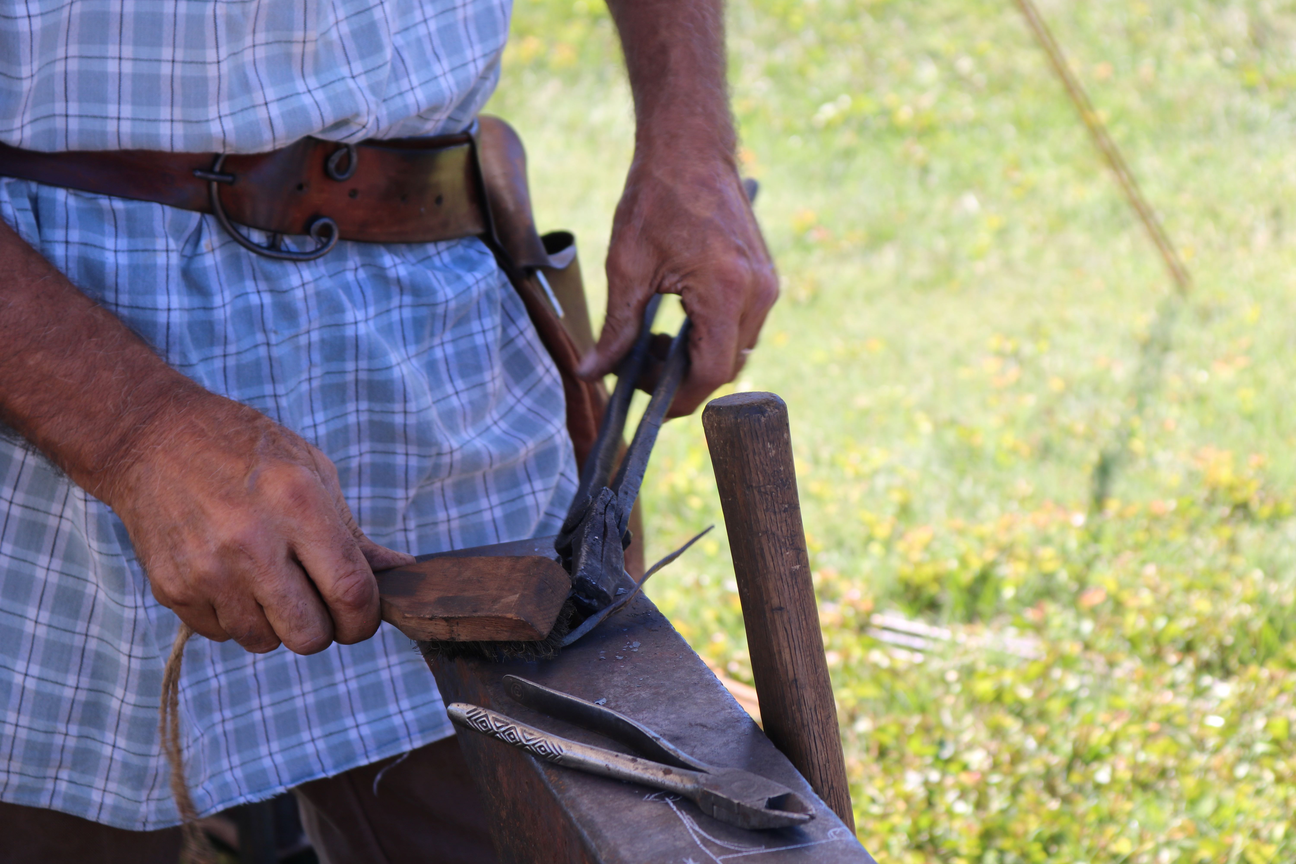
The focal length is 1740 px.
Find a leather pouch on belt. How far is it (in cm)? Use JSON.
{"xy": [544, 296], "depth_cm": 86.0}
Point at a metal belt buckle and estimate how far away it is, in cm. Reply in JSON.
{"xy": [316, 226], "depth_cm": 74.6}
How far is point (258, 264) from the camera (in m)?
0.73
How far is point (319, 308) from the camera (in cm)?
74.6
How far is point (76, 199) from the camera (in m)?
0.70
